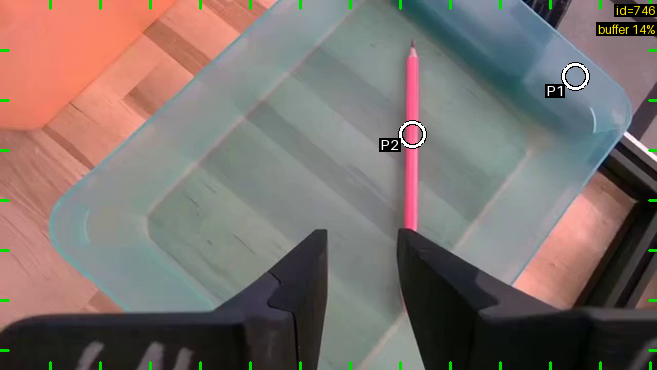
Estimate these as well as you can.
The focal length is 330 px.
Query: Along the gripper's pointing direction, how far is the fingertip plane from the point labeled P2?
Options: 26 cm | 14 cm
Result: 14 cm
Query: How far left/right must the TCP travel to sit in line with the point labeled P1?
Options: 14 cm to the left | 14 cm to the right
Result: 14 cm to the right
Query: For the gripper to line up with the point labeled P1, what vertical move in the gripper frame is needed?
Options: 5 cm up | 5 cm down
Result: 5 cm up
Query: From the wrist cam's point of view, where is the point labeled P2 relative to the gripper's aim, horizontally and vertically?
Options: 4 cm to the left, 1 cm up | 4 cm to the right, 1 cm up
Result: 4 cm to the right, 1 cm up
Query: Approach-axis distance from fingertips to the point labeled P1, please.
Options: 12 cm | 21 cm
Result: 12 cm
